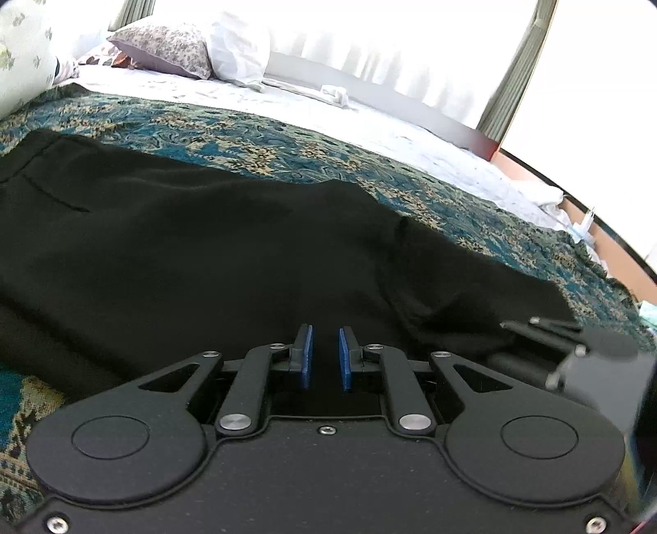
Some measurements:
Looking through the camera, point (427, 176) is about 64.6 cm away.
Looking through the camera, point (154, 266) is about 15.8 cm away.
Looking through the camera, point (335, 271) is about 21.9 cm away.
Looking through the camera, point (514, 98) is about 145.3 cm away.
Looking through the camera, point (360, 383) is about 9.5 cm away.
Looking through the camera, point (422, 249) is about 27.4 cm away.
